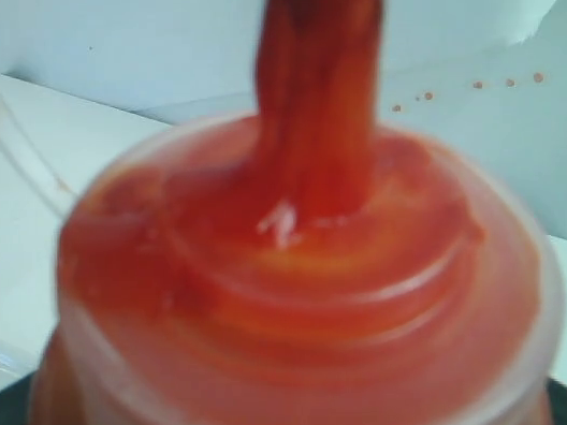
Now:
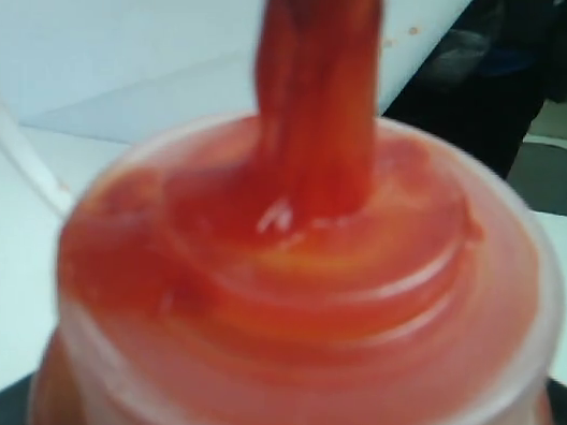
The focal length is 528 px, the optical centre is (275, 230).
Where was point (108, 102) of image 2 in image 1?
[202, 98]
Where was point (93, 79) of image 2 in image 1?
[191, 77]
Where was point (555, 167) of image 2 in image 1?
out of view
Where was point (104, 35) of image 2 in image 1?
[207, 38]
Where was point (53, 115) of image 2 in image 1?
[149, 104]
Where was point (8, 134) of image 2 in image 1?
[108, 118]
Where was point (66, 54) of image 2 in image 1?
[169, 51]
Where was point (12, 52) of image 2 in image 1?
[121, 43]
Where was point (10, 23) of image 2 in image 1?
[123, 17]
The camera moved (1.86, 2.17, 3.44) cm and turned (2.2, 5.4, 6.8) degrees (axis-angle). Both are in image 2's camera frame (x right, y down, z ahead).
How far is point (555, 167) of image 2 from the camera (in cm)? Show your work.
In image 1: out of view, so can't triangulate
Depth ≈ 220.4 cm
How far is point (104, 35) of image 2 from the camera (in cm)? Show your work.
In image 1: (207, 38)
Lens distortion: small
Without the rotation = (207, 38) rotated by (-2.2, -5.4, -6.8) degrees = (136, 70)
Parallax in y = 70 - 35 = 35 px
Pixels from centre = 70 - 230 = -160 px
Depth = (focal length * move down - pixels from centre * move ahead) / parallax = (528 * 2.17 - (-160) * 3.44) / 35 = (1145.76 - (-550.4)) / 35 = 1696.16 / 35 = 48.5 cm
